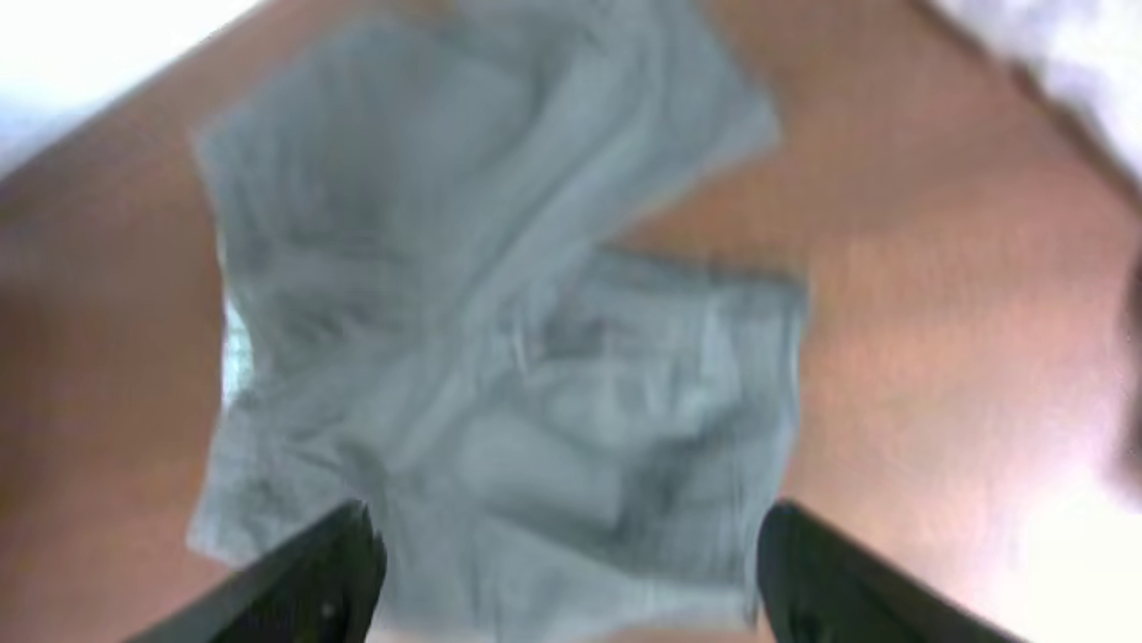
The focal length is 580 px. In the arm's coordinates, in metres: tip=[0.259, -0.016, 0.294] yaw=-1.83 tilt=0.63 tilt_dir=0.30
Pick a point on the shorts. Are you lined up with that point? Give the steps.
Shorts: at (502, 340)
Going straight down, the gripper lands at: (736, 416)
Gap right in the image ≈ -0.165 m
Gap up in the image ≈ 0.052 m
Image right, in the arm's axes = (cos(yaw), sin(yaw)) = (cos(-1.83), sin(-1.83)) = (-0.256, -0.967)
Image up, in the arm's axes = (-sin(yaw), cos(yaw)) = (0.967, -0.256)
Move = gap right × image right + gap up × image up = -0.165 × (-0.256, -0.967) + 0.052 × (0.967, -0.256) = (0.093, 0.146) m
Target = tip + move = (0.259, -0.016) + (0.093, 0.146) = (0.352, 0.130) m
Length of the move = √(0.093² + 0.146²) = 0.173 m
Lined up (within 0.02 m)? 0.173 ≥ 0.02, so no
